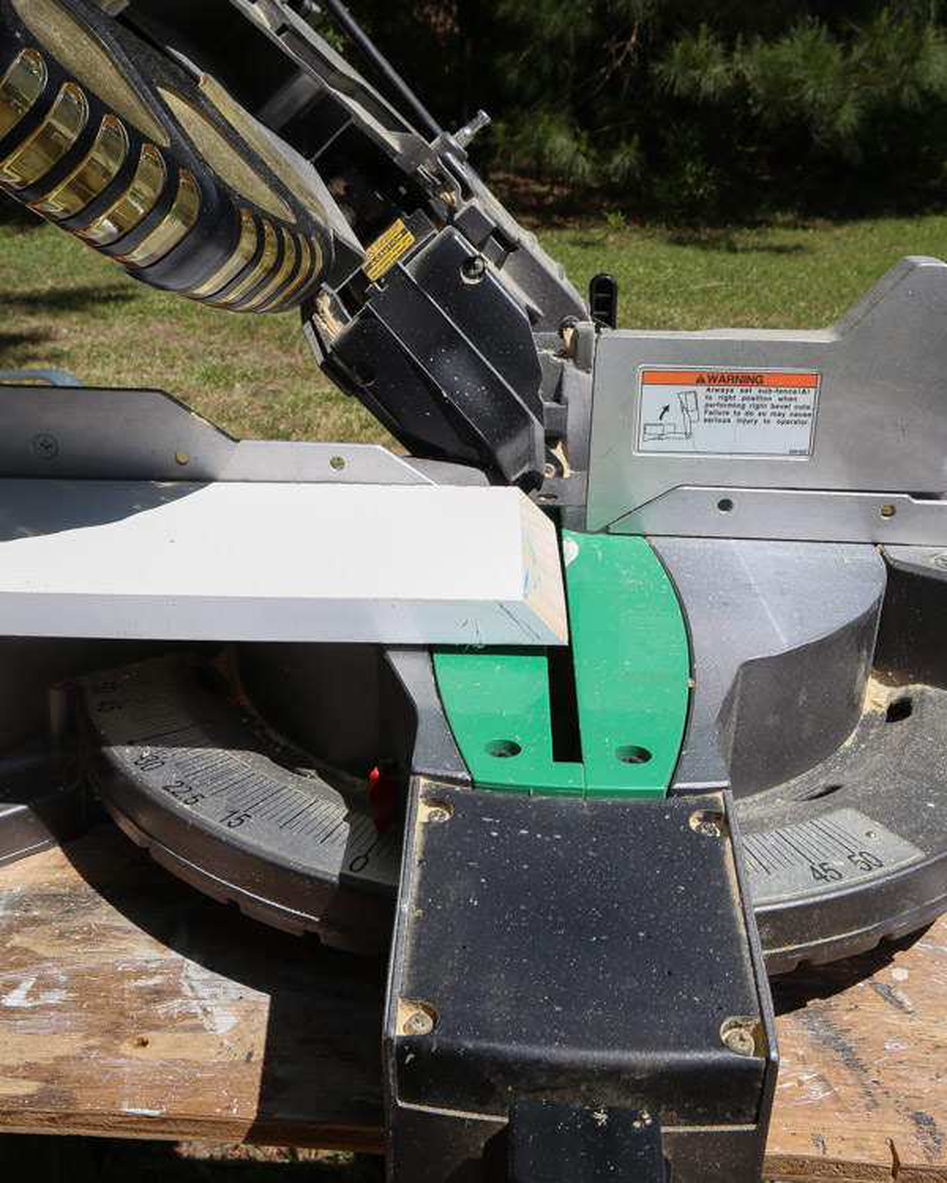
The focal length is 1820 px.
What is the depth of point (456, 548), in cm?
70.2
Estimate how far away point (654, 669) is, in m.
0.677
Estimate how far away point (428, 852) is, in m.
0.594
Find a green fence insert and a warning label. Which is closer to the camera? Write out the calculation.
Green fence insert: at (605, 683), depth: about 67.0 cm
Warning label: at (726, 412), depth: about 75.7 cm
Comparison: 67.0 < 75.7
Closer: green fence insert
